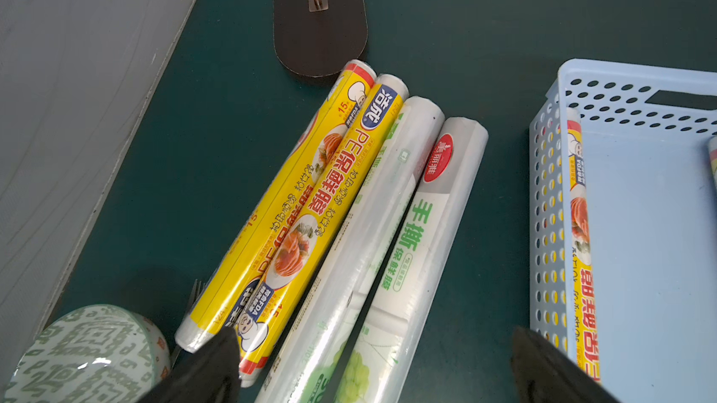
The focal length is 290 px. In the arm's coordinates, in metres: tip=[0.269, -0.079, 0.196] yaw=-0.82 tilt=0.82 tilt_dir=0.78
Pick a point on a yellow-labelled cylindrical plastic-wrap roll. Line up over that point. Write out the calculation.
Yellow-labelled cylindrical plastic-wrap roll: at (314, 229)
Spot straight below the gripper: (386, 316)
Error right in the picture ≈ -0.065 m
Error up in the picture ≈ 0.070 m
Picture right, in the arm's axes = (cos(yaw), sin(yaw)) = (cos(-0.82), sin(-0.82)) = (0.682, -0.731)
Picture up, in the arm's axes = (-sin(yaw), cos(yaw)) = (0.731, 0.682)
Move = error right × picture right + error up × picture up = -0.065 × (0.682, -0.731) + 0.070 × (0.731, 0.682) = (0.007, 0.095) m
Target = tip + move = (0.269, -0.079) + (0.007, 0.095) = (0.276, 0.016) m
Length of the move = √(0.007² + 0.095²) = 0.095 m
Lined up to begin with (within 0.02 m)? 0.095 ≥ 0.02, so no
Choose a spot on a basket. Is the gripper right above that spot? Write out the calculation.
Basket: at (675, 371)
Spot straight below the gripper: (386, 316)
Error right in the picture ≈ 0.249 m
Error up in the picture ≈ -0.045 m
Picture right, in the arm's axes = (cos(yaw), sin(yaw)) = (cos(-0.82), sin(-0.82)) = (0.682, -0.731)
Picture up, in the arm's axes = (-sin(yaw), cos(yaw)) = (0.731, 0.682)
Move = error right × picture right + error up × picture up = 0.249 × (0.682, -0.731) + (-0.045) × (0.731, 0.682) = (0.137, -0.213) m
Target = tip + move = (0.269, -0.079) + (0.137, -0.213) = (0.406, -0.292) m
Length of the move = √(0.137² + (-0.213)²) = 0.253 m
Lined up (within 0.02 m)? 0.253 ≥ 0.02, so no
